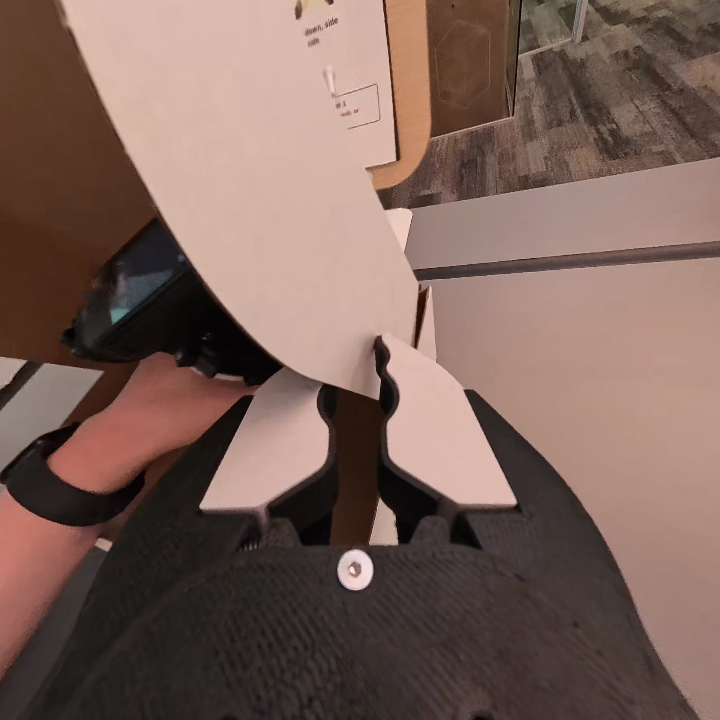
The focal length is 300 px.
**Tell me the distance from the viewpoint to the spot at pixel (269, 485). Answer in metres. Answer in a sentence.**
In camera coordinates, the spot at pixel (269, 485) has a depth of 0.07 metres.

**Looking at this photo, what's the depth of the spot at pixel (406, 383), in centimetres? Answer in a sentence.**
Seen from the camera, the spot at pixel (406, 383) lies at a depth of 10 centimetres.

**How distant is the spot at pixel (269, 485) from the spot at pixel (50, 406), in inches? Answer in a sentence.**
The segment joining the spot at pixel (50, 406) and the spot at pixel (269, 485) has a length of 25 inches.

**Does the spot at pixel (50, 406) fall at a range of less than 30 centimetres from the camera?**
no

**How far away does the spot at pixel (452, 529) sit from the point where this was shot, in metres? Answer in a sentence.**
Looking through the camera, the spot at pixel (452, 529) is about 0.06 metres away.

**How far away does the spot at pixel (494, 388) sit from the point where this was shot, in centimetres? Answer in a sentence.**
In this image, the depth of the spot at pixel (494, 388) is roughly 28 centimetres.

